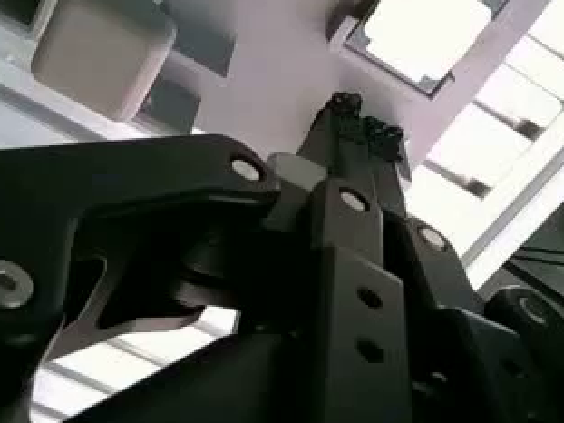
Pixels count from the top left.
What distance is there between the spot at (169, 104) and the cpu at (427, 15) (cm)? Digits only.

11.8

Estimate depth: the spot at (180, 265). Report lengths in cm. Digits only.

11.0

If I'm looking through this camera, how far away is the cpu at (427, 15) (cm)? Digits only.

29.9

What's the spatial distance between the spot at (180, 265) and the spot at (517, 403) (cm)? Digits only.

5.2

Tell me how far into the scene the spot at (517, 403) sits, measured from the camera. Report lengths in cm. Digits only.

8.7

